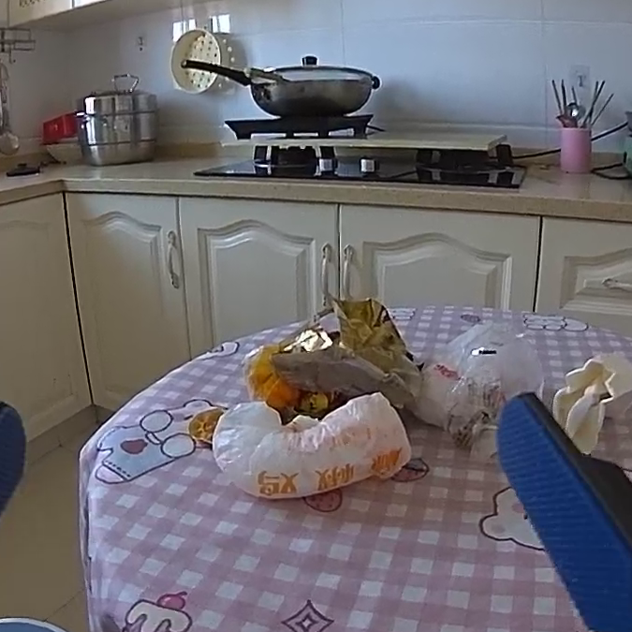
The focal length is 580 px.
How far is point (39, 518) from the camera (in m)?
1.266
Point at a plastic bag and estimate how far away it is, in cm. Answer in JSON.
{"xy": [360, 440], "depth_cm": 34.9}
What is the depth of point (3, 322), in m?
1.400
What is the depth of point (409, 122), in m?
1.603
